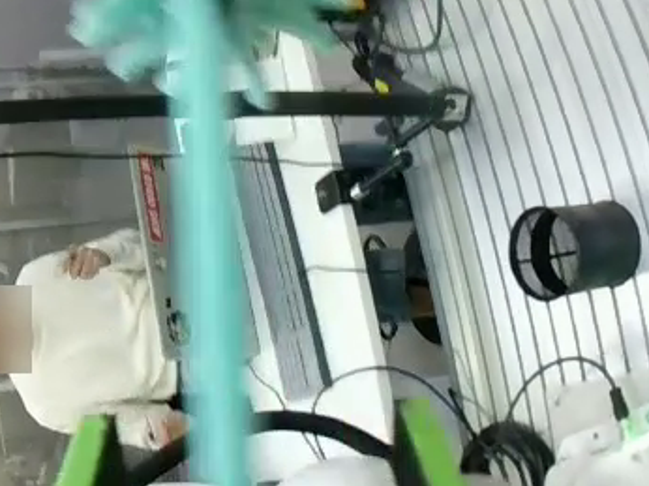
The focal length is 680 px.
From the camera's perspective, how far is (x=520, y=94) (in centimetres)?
69.0

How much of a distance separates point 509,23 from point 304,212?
37.6 cm

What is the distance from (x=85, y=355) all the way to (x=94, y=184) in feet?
4.09

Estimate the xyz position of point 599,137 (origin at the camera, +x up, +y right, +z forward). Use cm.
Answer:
(9.8, 26.4, 60.5)

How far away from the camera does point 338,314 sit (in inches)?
33.62

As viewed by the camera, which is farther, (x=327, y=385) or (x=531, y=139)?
(x=327, y=385)

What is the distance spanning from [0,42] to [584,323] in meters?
2.65

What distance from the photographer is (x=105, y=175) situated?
8.551 feet

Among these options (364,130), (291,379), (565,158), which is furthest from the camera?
(291,379)

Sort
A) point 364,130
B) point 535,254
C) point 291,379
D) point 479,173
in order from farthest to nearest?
point 291,379 → point 364,130 → point 479,173 → point 535,254

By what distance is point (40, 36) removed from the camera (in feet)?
8.59

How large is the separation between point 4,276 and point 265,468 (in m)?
1.64

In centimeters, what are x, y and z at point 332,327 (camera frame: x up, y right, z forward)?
(-10.8, 1.2, 86.1)

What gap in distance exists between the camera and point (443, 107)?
0.65 m

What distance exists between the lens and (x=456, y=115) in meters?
0.76

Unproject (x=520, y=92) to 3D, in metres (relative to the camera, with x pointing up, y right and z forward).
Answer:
(0.158, 0.212, 0.690)

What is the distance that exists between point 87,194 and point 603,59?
2295mm

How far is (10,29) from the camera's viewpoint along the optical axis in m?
2.56

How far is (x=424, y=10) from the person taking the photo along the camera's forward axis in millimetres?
797

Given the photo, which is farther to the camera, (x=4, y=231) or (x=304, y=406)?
(x=4, y=231)

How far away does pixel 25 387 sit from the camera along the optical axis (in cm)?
141.0

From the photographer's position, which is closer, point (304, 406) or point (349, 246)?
point (349, 246)

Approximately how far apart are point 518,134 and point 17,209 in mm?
2171
